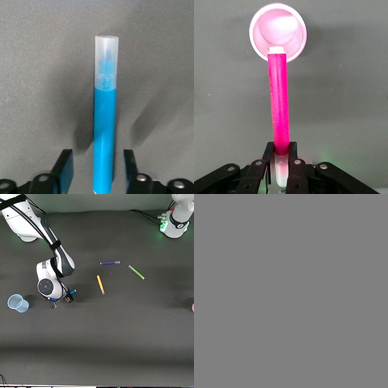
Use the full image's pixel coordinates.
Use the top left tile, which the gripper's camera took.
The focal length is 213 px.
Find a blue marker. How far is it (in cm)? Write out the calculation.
Pixel: (106, 127)
Endpoints: (93, 117), (115, 117)
Apparent size = 115 - 93 = 22 px
Physical size ≈ 1.6 cm
Depth = focal length * physical size / apparent size = 213 * 1.6 / 22 = 15.5 cm
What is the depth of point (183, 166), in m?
0.197
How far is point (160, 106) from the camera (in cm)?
17.2
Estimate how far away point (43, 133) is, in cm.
16.2
